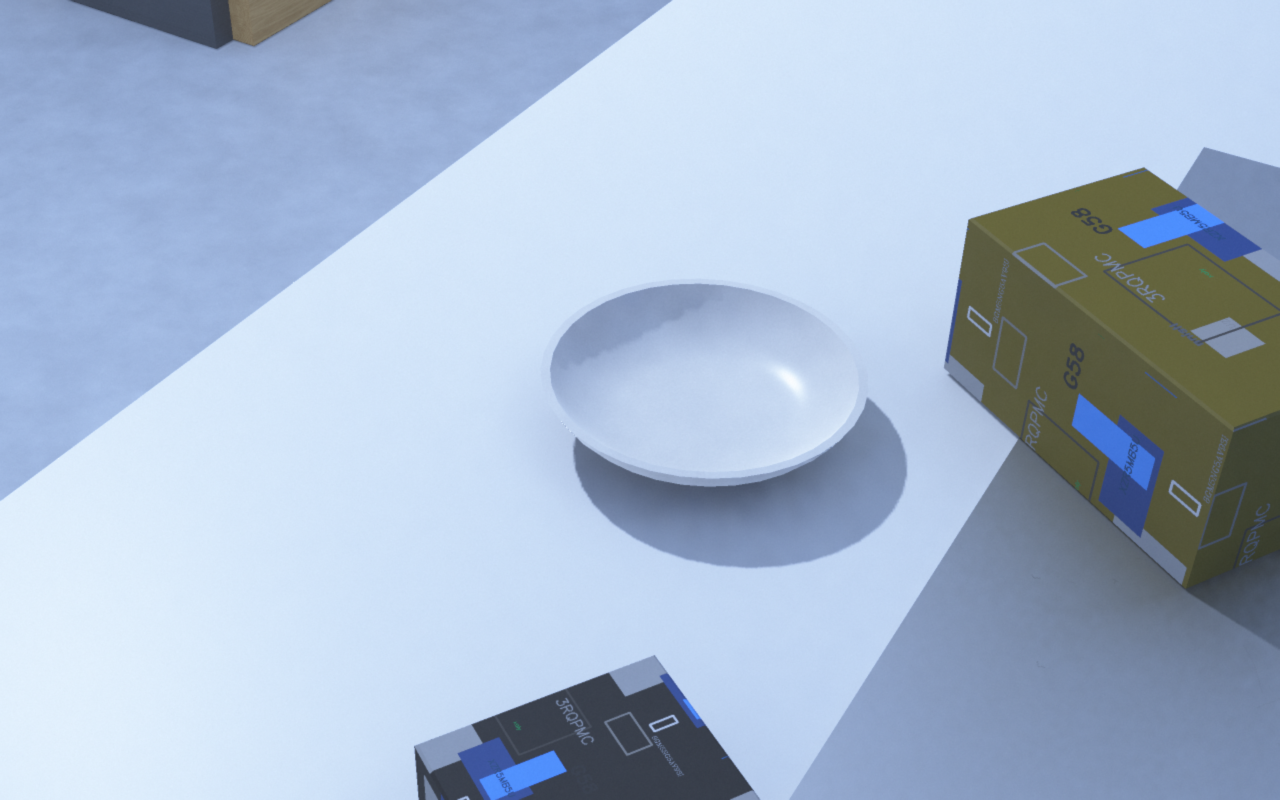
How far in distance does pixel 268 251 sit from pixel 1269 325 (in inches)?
59.98

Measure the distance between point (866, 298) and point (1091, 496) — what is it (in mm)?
125

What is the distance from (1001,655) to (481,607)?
0.15 meters

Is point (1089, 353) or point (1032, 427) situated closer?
point (1089, 353)

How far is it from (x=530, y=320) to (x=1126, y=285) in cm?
20.5

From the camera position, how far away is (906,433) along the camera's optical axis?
576 mm

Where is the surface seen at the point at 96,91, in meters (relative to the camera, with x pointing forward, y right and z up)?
(2.187, -0.674, 0.383)

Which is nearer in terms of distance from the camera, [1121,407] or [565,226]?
[1121,407]

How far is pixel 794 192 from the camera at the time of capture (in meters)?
0.69

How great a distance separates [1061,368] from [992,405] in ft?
0.14

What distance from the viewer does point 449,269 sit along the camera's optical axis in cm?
64.4

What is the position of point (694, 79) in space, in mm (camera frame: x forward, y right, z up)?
(763, 24, 139)

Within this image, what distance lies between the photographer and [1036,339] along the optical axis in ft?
1.80

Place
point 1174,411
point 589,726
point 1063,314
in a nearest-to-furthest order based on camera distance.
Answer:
1. point 589,726
2. point 1174,411
3. point 1063,314

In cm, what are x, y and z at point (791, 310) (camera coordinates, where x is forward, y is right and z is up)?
(59.6, 5.1, 3.0)

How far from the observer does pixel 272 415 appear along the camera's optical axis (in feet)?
1.89

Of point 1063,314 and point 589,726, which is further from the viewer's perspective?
point 1063,314

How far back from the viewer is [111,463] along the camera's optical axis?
55.4 centimetres

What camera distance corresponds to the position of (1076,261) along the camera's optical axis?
54.5cm

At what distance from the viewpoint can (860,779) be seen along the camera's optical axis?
46.1 centimetres

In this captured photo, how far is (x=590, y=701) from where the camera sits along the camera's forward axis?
17.36 inches

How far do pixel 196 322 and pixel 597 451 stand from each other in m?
1.36

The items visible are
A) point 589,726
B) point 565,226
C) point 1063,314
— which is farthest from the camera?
point 565,226
